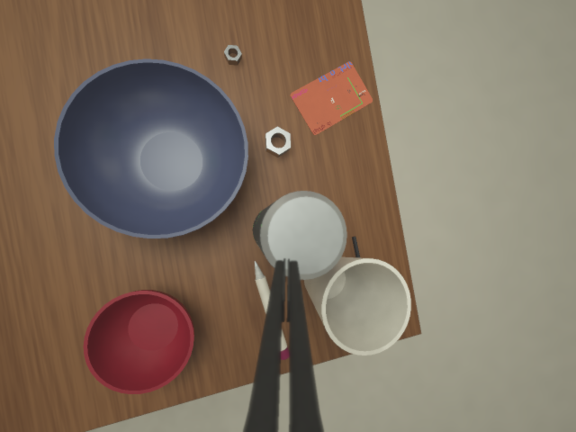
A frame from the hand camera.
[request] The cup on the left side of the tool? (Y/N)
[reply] N
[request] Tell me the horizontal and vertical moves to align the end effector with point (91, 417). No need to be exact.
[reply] left: 19 centimeters, down: 21 centimeters
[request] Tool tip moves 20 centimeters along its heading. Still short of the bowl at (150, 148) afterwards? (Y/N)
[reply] N
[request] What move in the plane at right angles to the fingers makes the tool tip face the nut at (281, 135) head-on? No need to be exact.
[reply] left: 1 centimeter, up: 3 centimeters
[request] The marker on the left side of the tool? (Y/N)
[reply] Y
